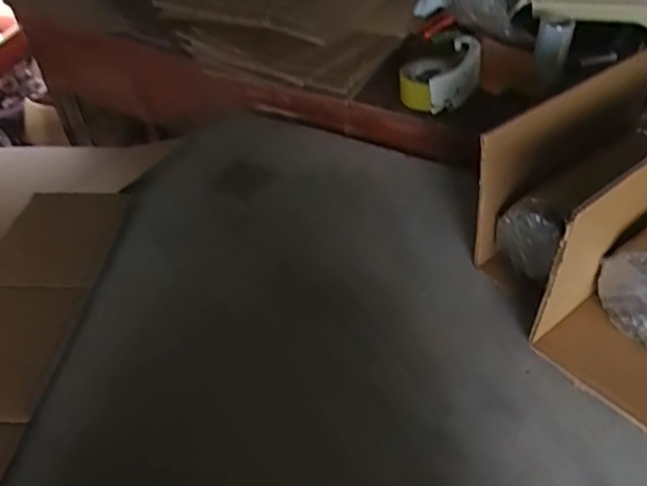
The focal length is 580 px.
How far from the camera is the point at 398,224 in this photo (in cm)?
83.3

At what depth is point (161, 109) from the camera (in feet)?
4.294

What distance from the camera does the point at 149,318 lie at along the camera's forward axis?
0.691 meters

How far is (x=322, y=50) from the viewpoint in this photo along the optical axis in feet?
3.271

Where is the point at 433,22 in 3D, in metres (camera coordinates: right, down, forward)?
(0.208, -0.416, 1.098)

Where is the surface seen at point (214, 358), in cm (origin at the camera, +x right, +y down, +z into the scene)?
(-12.1, 12.8, 64.6)

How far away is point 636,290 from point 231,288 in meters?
0.448

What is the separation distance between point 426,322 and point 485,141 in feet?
0.731

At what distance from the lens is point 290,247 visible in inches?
29.69

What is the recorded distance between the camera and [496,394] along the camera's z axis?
62.3cm

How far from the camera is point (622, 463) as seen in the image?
0.563 meters

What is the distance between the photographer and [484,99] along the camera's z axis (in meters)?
0.927

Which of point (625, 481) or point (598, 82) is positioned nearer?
point (625, 481)

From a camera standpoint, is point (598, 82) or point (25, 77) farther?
point (25, 77)

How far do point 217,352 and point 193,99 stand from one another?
79.3 cm

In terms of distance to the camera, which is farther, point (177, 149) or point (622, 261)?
point (177, 149)

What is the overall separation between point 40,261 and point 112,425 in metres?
0.304

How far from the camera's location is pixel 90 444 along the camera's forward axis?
1.905 feet

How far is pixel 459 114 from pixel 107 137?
0.911 metres

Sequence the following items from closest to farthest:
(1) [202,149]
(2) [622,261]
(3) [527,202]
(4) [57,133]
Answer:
(2) [622,261] → (3) [527,202] → (1) [202,149] → (4) [57,133]

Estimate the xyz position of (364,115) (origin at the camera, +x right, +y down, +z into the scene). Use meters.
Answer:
(0.071, -0.217, 0.989)

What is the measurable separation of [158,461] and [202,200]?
1.298 feet

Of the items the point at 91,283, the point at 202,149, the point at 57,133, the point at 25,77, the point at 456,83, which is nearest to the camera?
the point at 91,283
